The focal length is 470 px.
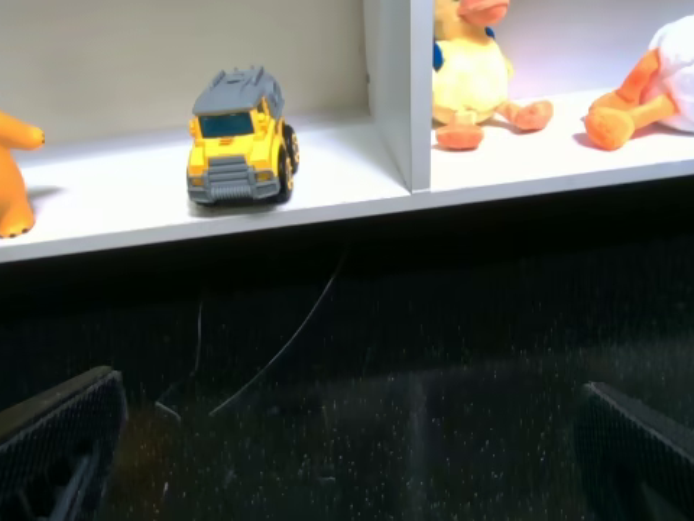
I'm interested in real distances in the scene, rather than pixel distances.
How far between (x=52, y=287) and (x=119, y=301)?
7.7 cm

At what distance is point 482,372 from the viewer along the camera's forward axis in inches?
11.49

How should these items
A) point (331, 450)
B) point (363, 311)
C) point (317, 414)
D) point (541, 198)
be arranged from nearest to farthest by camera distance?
point (331, 450) < point (317, 414) < point (363, 311) < point (541, 198)

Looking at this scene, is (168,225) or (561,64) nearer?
(168,225)

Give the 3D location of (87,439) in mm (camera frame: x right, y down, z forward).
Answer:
(-48, 33, 84)

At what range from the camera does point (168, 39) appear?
1.318ft

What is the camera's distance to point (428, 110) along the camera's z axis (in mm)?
267

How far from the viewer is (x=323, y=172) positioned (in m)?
0.333

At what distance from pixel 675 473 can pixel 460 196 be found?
0.241 metres

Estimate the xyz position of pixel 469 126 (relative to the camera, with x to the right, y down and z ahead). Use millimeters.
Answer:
(89, -98, 347)

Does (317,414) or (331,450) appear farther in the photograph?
(317,414)

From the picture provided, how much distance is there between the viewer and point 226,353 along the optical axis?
0.320 meters

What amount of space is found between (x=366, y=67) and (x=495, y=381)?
28.9cm

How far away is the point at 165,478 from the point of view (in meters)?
0.244

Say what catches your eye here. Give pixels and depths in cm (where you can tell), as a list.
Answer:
- yellow truck (242,138): 28.9 cm
- white partitioned shelf (398,87)

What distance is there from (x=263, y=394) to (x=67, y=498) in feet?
0.690

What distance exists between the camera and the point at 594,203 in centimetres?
45.3

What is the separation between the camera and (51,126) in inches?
16.93
